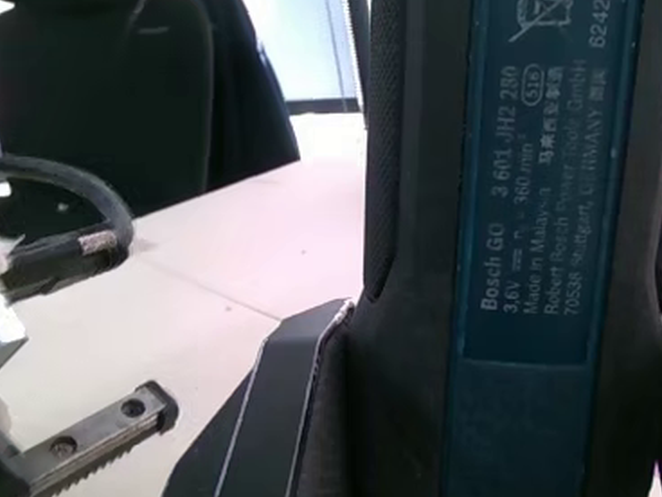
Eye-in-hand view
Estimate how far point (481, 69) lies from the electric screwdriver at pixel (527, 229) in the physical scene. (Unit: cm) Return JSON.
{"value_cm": 1.5}
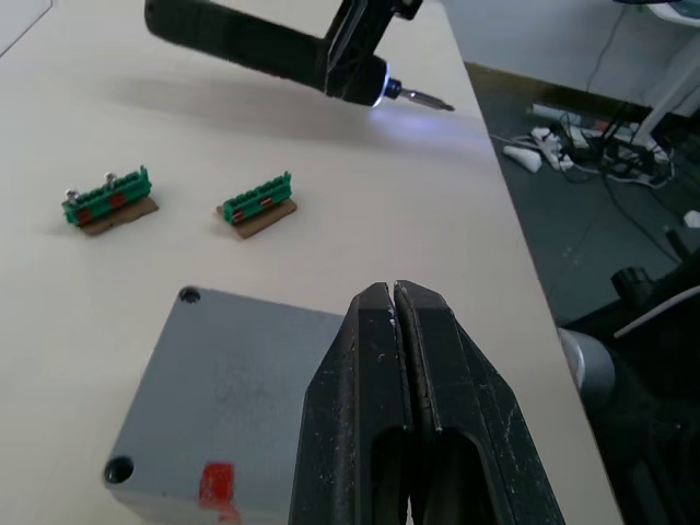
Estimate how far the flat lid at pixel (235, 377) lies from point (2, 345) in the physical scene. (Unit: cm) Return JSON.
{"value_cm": 11.6}
